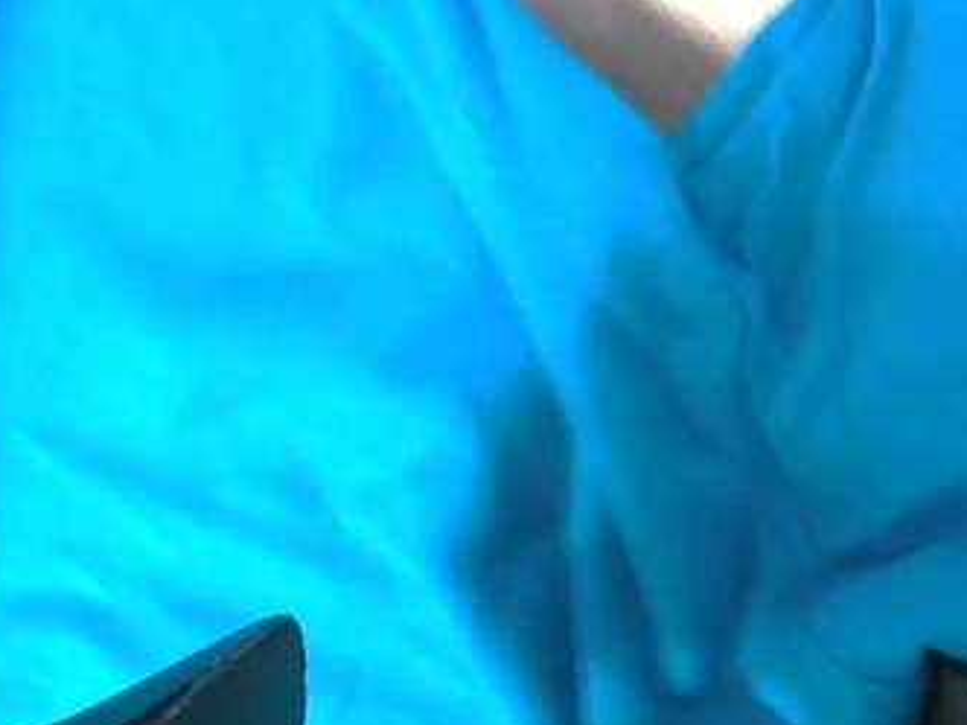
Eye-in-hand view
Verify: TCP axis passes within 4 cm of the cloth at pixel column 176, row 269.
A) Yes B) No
B
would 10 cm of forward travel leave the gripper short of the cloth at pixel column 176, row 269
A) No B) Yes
A
